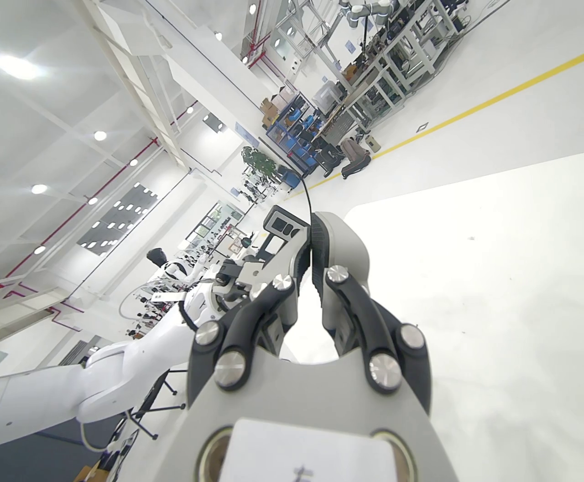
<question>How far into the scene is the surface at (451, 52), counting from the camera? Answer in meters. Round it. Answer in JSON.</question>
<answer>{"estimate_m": 3.0}</answer>
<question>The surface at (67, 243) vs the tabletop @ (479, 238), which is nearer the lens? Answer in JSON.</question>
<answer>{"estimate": "tabletop @ (479, 238)"}</answer>
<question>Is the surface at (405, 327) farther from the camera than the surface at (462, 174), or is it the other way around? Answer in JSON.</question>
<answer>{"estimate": "surface at (462, 174)"}</answer>
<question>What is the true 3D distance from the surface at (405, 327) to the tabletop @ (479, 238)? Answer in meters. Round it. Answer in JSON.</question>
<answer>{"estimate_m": 0.4}</answer>
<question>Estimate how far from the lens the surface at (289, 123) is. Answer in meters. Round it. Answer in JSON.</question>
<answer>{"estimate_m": 4.4}</answer>
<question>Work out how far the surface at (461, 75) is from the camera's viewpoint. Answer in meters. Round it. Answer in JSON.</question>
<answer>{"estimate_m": 2.3}</answer>
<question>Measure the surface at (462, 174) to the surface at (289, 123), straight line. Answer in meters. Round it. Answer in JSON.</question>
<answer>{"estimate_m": 3.8}</answer>
